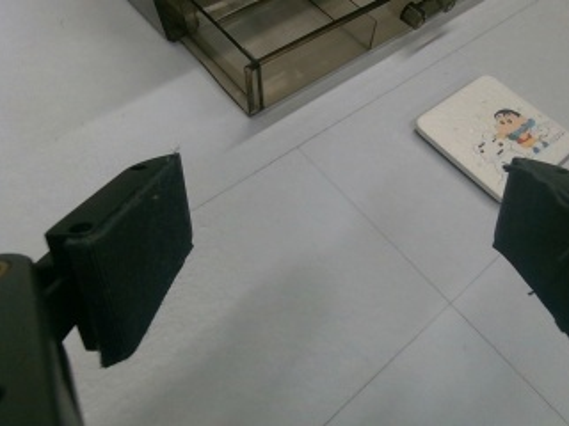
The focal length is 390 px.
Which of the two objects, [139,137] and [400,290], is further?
[139,137]

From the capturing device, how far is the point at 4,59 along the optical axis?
20.5 centimetres

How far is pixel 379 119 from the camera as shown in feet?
0.603

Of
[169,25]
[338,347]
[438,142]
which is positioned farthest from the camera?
[169,25]

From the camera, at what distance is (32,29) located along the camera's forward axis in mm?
217

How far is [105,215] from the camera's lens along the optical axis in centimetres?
7.2

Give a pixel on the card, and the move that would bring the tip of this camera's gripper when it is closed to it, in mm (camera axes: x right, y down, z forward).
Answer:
(495, 134), offset (84, -32, 65)

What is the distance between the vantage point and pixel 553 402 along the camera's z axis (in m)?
0.122

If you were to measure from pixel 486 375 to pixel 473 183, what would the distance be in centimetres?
8.1

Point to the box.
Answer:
(287, 39)

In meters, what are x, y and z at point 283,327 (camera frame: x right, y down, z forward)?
(0.000, 0.041, 0.137)

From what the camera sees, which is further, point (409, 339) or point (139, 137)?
point (139, 137)

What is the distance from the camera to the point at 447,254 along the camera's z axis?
149 mm

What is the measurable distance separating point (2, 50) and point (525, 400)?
281mm

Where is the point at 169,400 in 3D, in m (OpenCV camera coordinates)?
(-0.036, 0.060, 0.126)

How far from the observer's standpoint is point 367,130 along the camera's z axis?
0.593ft

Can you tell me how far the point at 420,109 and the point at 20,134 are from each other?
18.5cm

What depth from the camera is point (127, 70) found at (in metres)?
0.202

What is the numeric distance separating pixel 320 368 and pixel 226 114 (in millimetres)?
121
